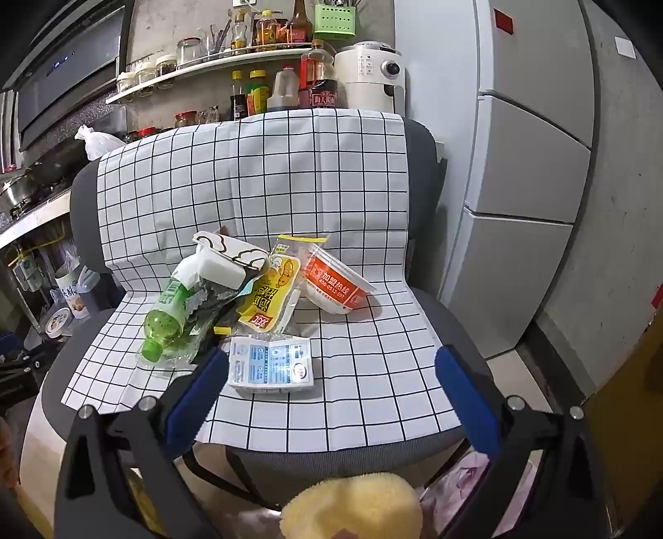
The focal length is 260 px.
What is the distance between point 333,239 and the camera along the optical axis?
501 millimetres

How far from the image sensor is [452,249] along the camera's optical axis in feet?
1.91

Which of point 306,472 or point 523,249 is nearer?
point 306,472

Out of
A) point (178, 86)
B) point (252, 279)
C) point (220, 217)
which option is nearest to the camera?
point (252, 279)

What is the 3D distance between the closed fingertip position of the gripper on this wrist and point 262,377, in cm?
20.3

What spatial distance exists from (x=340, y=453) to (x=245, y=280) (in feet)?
0.89

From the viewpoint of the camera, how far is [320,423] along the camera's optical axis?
27.9 centimetres

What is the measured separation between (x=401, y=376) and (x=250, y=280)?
25.4cm

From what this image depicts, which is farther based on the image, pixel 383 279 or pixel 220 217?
pixel 383 279

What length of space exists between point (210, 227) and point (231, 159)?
0.14m

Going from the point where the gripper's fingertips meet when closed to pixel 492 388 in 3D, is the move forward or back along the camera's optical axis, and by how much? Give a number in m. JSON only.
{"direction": "back", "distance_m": 0.056}

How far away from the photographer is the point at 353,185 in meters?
0.46

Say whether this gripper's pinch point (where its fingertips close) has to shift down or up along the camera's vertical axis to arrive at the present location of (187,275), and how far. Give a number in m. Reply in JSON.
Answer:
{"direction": "up", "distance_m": 0.044}

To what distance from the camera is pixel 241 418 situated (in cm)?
27.3

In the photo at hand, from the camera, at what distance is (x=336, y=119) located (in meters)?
0.42

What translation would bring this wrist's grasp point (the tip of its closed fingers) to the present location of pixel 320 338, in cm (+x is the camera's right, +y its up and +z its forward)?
(-1.7, -5.8, 27.5)

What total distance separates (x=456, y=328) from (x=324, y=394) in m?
0.26

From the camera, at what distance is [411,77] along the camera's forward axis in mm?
593

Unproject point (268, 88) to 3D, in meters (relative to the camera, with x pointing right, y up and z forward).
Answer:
(-0.208, 0.639, 0.662)

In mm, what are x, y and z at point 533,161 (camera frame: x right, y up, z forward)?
(470, 274, 403)

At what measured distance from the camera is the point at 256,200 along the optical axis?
0.45 m

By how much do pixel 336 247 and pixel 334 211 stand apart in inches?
2.89

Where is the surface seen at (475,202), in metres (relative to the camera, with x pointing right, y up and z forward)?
(0.309, 0.166, 0.465)

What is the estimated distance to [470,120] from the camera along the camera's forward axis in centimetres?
40.6

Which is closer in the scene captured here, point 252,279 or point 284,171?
point 252,279

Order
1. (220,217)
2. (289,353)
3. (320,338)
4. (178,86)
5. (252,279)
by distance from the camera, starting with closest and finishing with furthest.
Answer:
1. (289,353)
2. (252,279)
3. (320,338)
4. (220,217)
5. (178,86)

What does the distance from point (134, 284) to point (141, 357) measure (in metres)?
0.23
